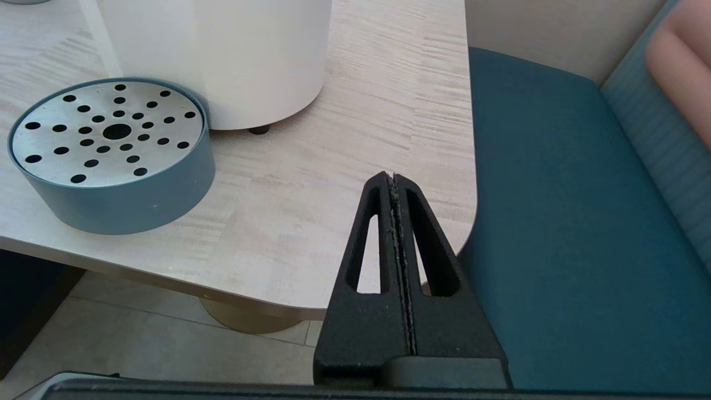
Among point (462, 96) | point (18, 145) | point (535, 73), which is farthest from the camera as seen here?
point (535, 73)

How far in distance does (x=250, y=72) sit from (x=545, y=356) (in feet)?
1.864

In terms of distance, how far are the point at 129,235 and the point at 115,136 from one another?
0.072 metres

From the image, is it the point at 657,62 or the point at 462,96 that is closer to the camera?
the point at 462,96

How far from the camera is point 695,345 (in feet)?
1.940

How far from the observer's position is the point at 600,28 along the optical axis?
3.697ft

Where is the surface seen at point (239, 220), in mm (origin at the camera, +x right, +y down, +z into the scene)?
(-90, 15, 274)

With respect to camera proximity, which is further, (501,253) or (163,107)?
(501,253)

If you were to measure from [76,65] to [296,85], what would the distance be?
23.7 cm

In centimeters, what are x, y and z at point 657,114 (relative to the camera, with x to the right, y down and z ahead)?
(79.7, -23.3, 93.8)

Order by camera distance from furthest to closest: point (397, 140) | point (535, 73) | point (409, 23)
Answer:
point (535, 73) > point (409, 23) > point (397, 140)

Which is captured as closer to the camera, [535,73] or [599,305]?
[599,305]

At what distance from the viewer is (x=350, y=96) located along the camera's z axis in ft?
1.317

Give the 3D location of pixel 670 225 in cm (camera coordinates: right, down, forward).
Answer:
(67.4, 5.0, 76.1)

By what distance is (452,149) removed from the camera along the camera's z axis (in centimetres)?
36.3

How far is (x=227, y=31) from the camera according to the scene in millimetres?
250

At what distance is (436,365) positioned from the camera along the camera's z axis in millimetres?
64

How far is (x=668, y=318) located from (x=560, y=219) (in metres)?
0.238

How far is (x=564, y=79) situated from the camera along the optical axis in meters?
1.121

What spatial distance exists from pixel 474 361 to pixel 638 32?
4.796 feet

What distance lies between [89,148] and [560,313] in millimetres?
668

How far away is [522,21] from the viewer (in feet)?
3.845

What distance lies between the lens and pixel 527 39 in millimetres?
1205
